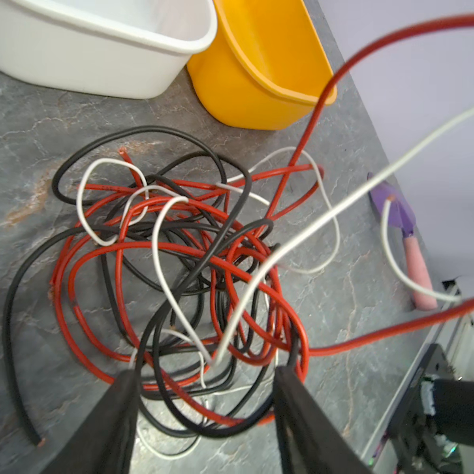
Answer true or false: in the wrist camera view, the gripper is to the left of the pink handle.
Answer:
true
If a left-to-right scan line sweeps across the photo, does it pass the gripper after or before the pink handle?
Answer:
before
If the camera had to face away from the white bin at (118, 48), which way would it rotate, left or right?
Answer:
right
